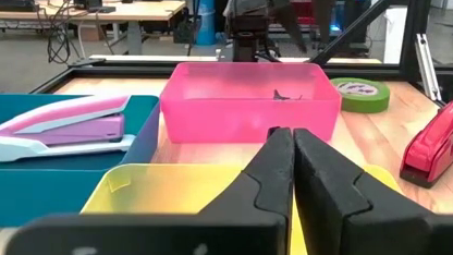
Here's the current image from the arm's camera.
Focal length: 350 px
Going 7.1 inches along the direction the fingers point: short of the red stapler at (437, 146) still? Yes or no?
Yes.
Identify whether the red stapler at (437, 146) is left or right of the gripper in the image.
Right, as far as I can tell.
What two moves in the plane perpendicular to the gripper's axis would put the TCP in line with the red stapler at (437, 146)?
Go 7.7 inches to the right and 6.0 inches down.
